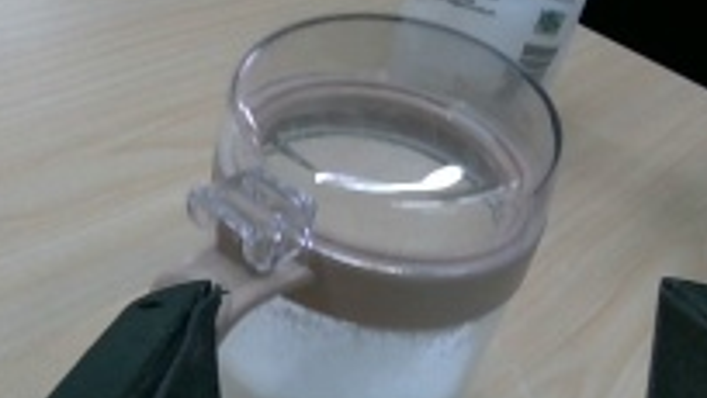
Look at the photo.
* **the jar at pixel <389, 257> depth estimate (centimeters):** 15.4
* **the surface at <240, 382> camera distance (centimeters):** 18.9
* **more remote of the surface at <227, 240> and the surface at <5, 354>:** surface at <5, 354>
